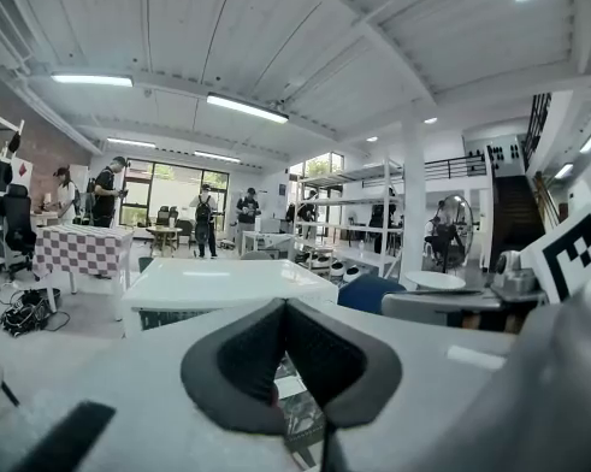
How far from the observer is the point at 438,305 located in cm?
11.0

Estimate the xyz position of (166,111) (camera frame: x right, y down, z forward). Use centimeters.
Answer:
(-242.1, -226.6, 243.1)

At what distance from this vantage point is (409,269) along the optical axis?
7.530ft

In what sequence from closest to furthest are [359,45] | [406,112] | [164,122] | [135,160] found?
[359,45]
[406,112]
[164,122]
[135,160]

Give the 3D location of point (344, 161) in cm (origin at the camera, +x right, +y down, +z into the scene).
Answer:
(163.6, -237.6, 549.4)

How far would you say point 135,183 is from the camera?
3.85m

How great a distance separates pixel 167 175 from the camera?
4084mm

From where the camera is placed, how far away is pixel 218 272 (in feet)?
1.36

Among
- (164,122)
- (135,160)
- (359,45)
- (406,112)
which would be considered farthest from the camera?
(135,160)

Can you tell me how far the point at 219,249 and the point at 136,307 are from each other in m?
4.97

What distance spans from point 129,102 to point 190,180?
2.54 m

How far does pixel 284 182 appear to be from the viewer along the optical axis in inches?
216.16

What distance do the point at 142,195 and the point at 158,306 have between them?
5625 millimetres

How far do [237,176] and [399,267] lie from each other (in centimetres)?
458.1

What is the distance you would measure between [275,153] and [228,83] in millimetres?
2703

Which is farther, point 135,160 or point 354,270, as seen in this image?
point 135,160

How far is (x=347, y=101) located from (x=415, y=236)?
7.248 ft

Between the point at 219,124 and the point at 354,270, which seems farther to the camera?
the point at 219,124

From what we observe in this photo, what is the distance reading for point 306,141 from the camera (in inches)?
151.88

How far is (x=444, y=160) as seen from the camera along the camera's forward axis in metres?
5.80

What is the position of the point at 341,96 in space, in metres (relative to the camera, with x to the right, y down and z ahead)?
(0.706, -2.012, 2.162)

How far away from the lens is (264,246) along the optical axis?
3.13 metres

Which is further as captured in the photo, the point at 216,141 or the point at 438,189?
the point at 438,189
